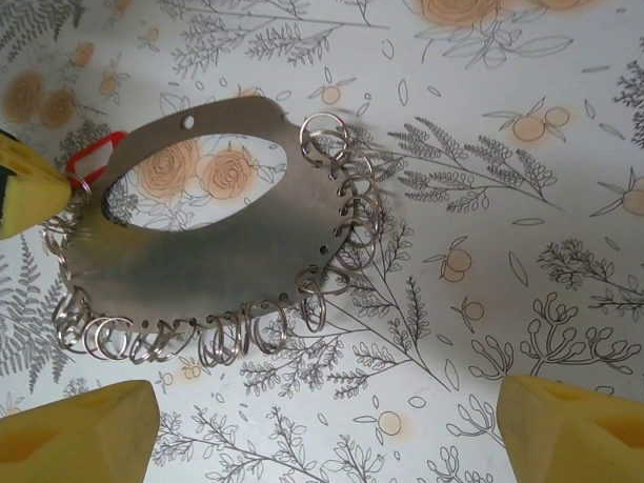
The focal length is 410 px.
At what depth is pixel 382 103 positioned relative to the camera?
189 millimetres

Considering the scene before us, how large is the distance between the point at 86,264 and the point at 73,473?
19.2 centimetres

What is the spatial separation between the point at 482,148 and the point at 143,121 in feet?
0.613

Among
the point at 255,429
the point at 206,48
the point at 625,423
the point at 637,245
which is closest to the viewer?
the point at 625,423

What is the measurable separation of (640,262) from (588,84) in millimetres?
72

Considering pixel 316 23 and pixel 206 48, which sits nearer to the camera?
pixel 316 23

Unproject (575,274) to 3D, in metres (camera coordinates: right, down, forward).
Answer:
(0.093, 0.012, 0.149)

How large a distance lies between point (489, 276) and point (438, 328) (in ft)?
0.094

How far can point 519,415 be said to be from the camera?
0.277ft

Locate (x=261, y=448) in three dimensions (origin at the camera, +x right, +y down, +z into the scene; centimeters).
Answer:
(-2.6, 8.9, 17.7)

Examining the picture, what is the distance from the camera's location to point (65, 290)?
0.768 ft

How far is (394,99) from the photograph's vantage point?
0.613ft

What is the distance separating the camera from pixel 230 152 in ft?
0.698

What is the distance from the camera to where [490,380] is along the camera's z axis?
0.152 meters

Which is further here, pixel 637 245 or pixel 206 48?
pixel 206 48

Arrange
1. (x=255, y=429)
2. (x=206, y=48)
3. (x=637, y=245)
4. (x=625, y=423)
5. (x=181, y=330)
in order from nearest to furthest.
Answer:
(x=625, y=423) < (x=637, y=245) < (x=255, y=429) < (x=181, y=330) < (x=206, y=48)

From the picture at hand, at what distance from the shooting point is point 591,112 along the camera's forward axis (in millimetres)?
157

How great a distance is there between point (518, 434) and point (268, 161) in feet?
0.519

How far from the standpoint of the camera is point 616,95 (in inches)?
6.13

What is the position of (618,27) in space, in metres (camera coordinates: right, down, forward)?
(0.117, -0.084, 0.160)

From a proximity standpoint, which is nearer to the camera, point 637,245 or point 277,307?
point 637,245

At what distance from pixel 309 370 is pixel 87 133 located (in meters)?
0.202

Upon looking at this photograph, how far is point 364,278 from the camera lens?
0.176 meters
